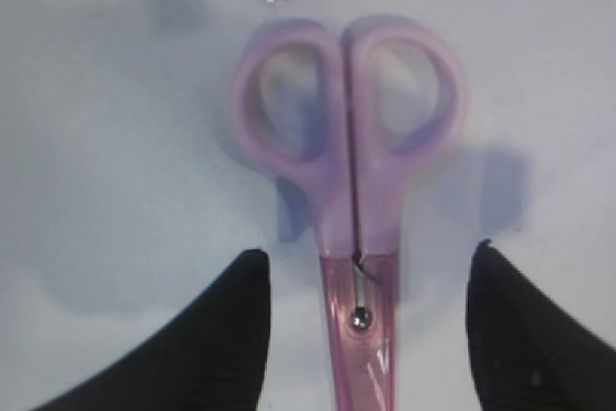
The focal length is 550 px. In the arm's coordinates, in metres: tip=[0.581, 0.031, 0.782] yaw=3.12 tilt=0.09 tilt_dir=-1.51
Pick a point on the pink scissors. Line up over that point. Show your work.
Pink scissors: pixel (349, 149)
Going straight down, the gripper lands at: (369, 258)
Offset right in the image ≈ -0.005 m
Offset up in the image ≈ 0.026 m
Image right, in the arm's axes = (cos(yaw), sin(yaw)) = (cos(3.12), sin(3.12)) = (-1.000, 0.022)
Image up, in the arm's axes = (-sin(yaw), cos(yaw)) = (-0.022, -1.000)
Move = offset right × image right + offset up × image up = -0.005 × (-1.000, 0.022) + 0.026 × (-0.022, -1.000) = (0.004, -0.026) m
Target = tip + move = (0.581, 0.031) + (0.004, -0.026) = (0.585, 0.005) m
Length of the move = √(0.004² + (-0.026)²) = 0.026 m
Lined up to begin with (within 0.02 m)? 0.026 ≥ 0.02, so no
